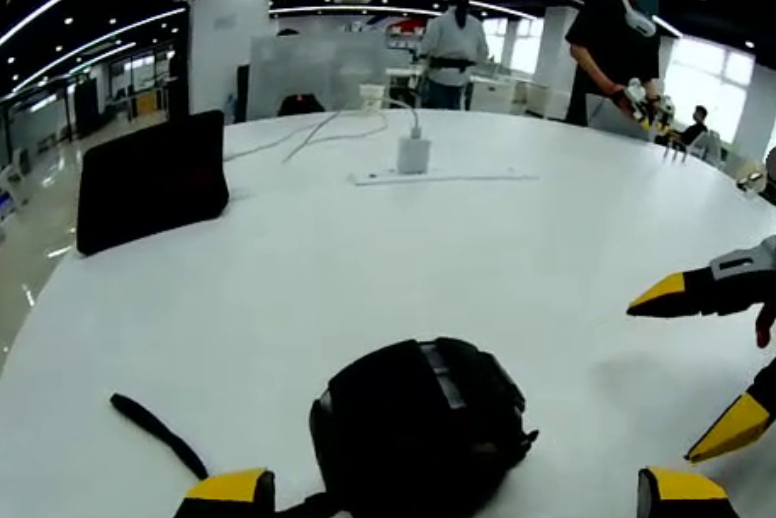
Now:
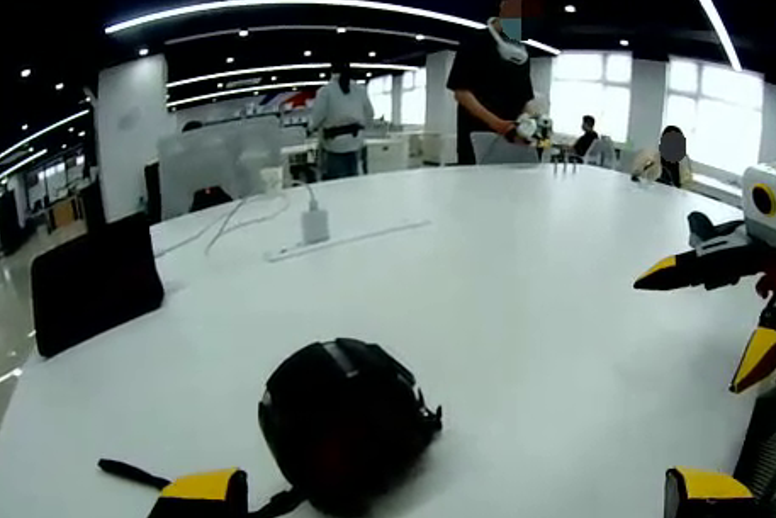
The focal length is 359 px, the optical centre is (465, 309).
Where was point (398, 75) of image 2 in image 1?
[514, 21]
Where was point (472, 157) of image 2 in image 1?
[584, 118]
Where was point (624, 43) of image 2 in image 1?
[749, 45]
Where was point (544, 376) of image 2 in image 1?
[644, 403]
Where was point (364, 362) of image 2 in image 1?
[471, 383]
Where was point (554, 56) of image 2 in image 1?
[676, 38]
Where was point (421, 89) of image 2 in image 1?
[536, 39]
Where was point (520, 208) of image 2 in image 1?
[631, 187]
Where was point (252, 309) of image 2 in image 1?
[324, 237]
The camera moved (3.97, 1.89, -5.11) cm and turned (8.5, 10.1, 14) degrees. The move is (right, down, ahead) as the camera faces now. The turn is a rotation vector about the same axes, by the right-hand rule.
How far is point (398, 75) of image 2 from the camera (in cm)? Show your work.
In image 1: (514, 21)
Lens distortion: too large to triangulate
Depth ≈ 571.5 cm
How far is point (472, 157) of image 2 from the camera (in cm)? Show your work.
In image 1: (584, 118)
Lens distortion: too large to triangulate
Depth ≈ 151.8 cm
